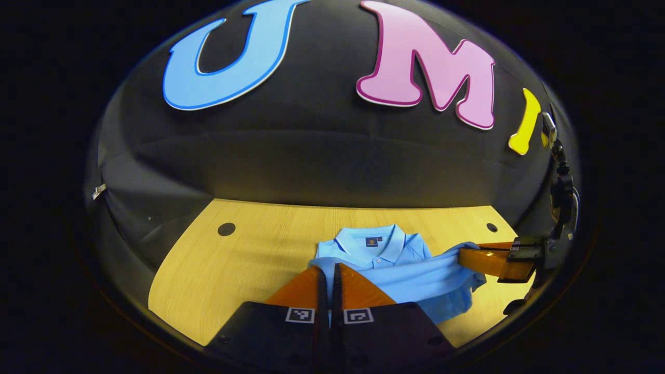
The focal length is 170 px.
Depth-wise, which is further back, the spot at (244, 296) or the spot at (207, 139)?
Looks like the spot at (207, 139).

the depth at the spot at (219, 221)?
0.39 metres.

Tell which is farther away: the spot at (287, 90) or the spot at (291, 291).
The spot at (287, 90) is more distant.

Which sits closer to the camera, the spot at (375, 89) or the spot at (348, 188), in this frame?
The spot at (375, 89) sits closer.

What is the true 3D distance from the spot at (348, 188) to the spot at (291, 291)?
I'd say 0.32 metres.

